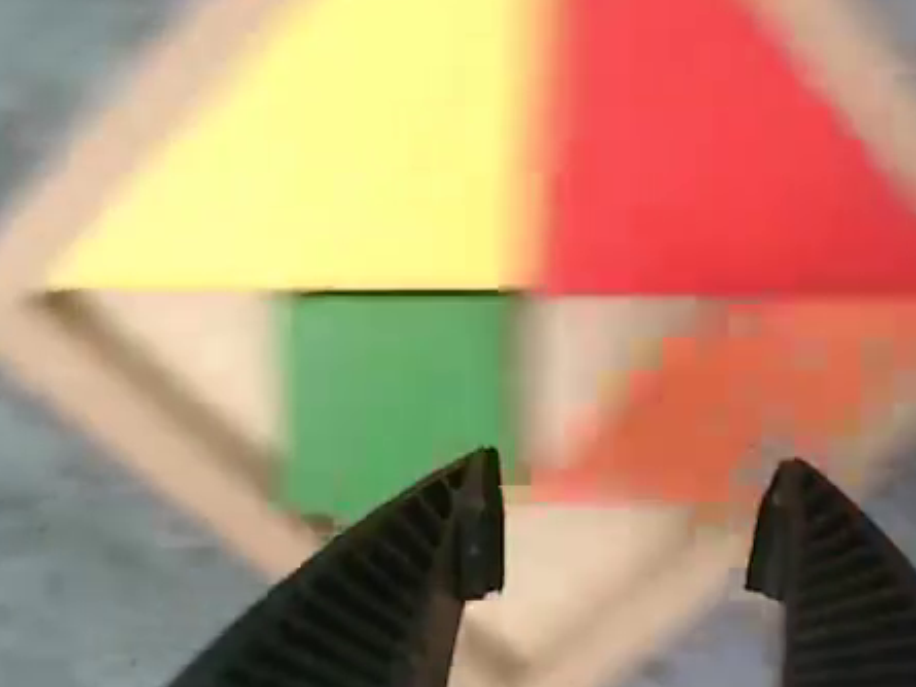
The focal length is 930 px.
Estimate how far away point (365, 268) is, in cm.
13.7
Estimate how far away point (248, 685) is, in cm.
8.6
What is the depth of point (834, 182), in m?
0.136
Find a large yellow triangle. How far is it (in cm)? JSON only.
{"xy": [357, 153], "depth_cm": 13.2}
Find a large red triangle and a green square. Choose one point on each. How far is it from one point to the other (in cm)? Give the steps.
Large red triangle: at (711, 153), depth ≈ 13.3 cm
Green square: at (392, 400), depth ≈ 14.3 cm
Gap across the image ≈ 6.0 cm
Depth gap = 14.3 - 13.3 = 1.0 cm
Distance = √(gap across the image² + depth gap²) = √(6.0² + 1.0²) = 6.1 cm
